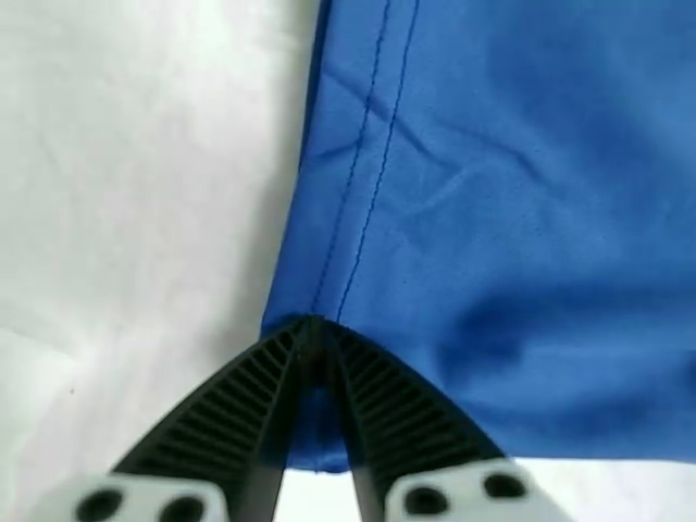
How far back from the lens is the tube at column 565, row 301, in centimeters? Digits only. No tube in view.
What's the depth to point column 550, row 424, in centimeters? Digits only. 14.1
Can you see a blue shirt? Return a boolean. True
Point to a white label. White label not found.
